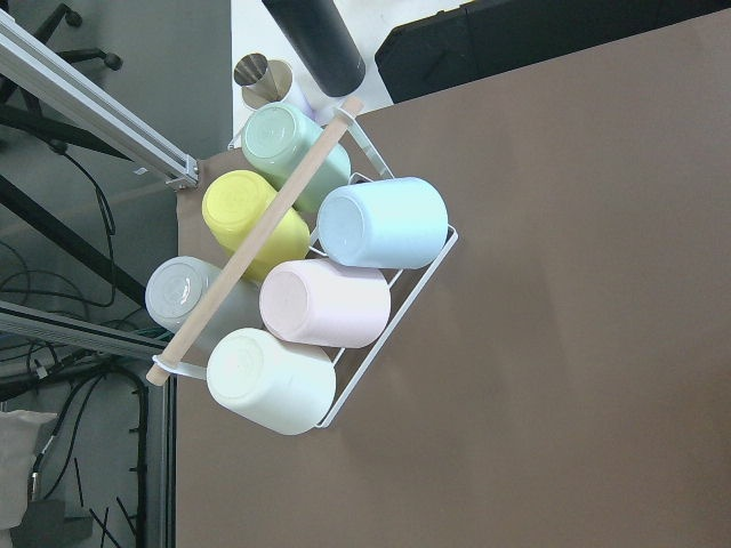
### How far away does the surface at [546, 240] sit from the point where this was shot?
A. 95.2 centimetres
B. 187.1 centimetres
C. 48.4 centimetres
C.

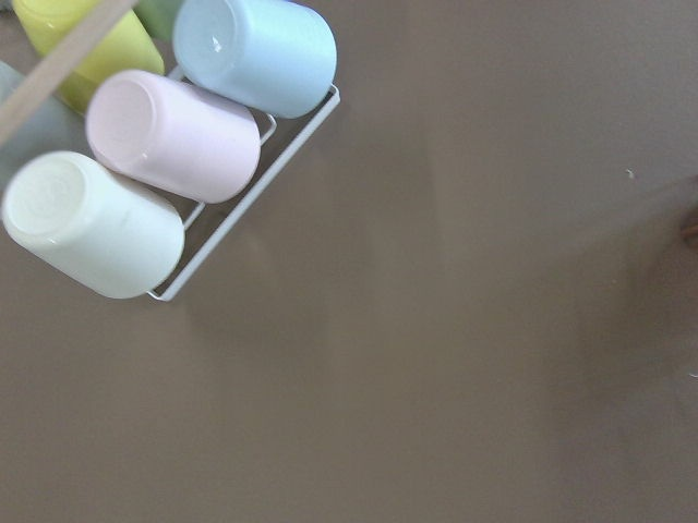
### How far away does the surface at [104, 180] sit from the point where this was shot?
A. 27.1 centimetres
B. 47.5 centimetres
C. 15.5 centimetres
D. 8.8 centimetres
A.

